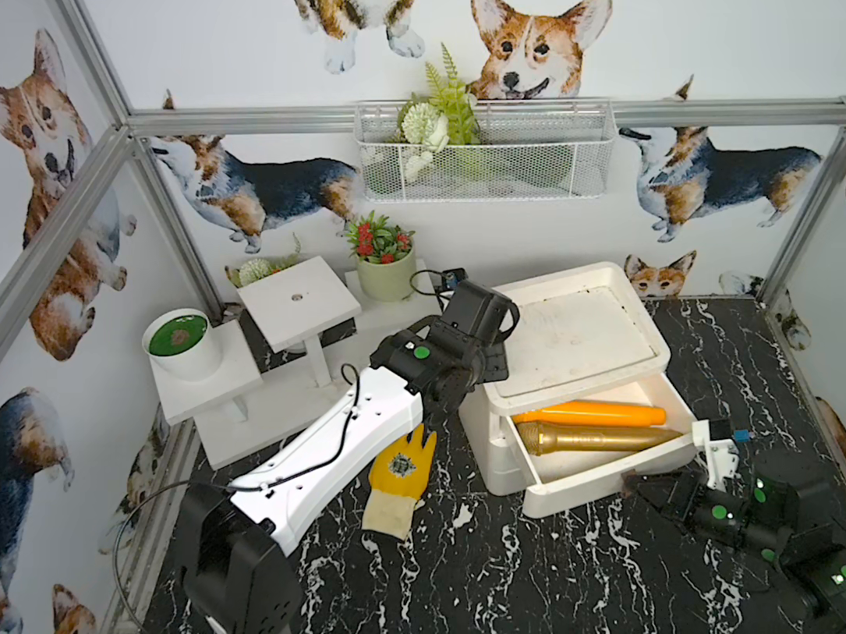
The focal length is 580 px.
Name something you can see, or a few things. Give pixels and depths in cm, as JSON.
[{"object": "white cup green inside", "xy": [184, 341], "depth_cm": 86.9}, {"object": "small white flower plant", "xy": [252, 270], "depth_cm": 106.9}, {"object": "white stepped display shelf", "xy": [228, 409], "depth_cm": 100.5}, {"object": "green fern plant", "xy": [447, 114], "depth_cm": 82.5}]
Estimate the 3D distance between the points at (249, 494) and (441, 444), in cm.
57.3
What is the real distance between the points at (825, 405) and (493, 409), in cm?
72.6
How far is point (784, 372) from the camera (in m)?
1.126
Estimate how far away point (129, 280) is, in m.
0.951
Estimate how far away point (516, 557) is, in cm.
89.5
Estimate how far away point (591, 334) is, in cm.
85.9
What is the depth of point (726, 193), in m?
1.090
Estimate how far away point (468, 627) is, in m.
0.831
